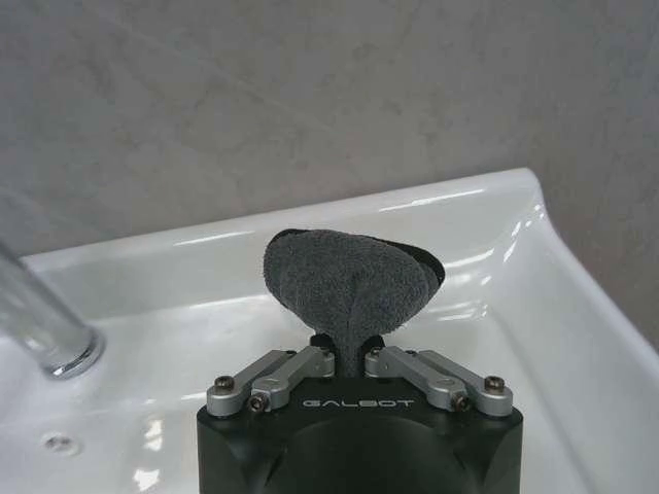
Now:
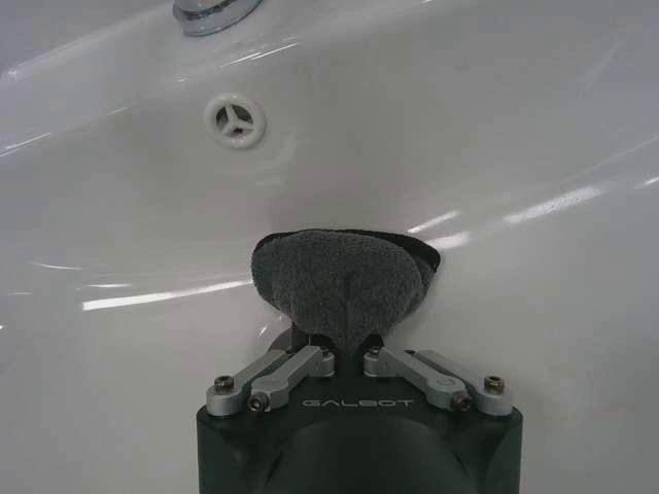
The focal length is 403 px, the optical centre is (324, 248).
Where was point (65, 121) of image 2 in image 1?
out of view
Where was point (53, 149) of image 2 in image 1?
out of view
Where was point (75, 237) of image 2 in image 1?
out of view
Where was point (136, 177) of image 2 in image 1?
out of view
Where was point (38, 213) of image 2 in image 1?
out of view
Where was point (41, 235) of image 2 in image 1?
out of view
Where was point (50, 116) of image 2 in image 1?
out of view
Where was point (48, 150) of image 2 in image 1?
out of view
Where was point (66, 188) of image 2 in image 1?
out of view
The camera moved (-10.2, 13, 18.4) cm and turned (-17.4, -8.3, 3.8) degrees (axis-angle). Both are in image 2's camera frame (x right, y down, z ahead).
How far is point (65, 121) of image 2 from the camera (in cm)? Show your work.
Match in image 1: out of view, so can't triangulate
Estimated depth ≈ 20.8 cm
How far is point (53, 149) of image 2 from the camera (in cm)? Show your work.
Match in image 1: out of view, so can't triangulate
Estimated depth ≈ 21.0 cm
